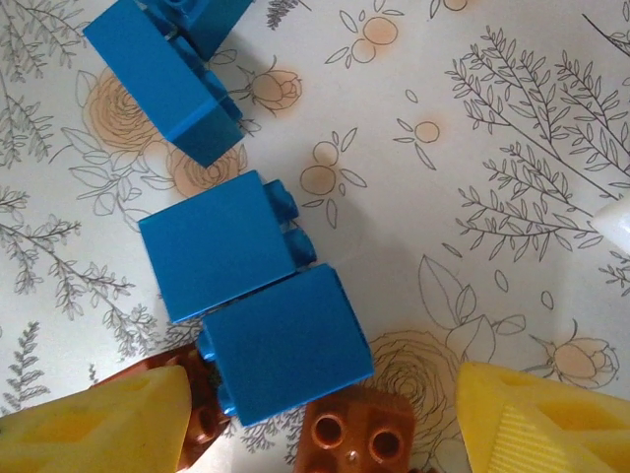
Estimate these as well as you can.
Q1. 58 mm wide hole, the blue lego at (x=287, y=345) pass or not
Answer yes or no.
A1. Yes

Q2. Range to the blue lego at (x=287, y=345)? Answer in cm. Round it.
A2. 10

